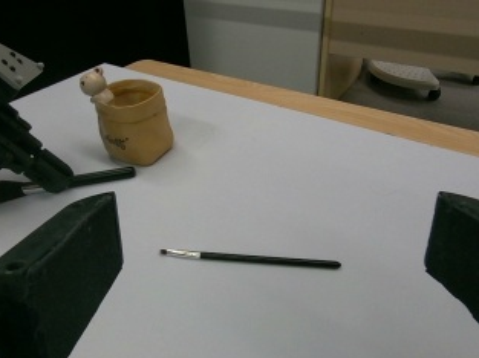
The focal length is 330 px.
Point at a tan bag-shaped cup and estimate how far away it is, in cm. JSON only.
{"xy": [136, 132], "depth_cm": 35.8}
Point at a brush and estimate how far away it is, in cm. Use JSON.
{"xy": [9, 190], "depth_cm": 35.1}
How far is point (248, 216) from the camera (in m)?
0.314
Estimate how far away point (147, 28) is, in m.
1.362
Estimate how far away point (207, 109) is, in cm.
48.7
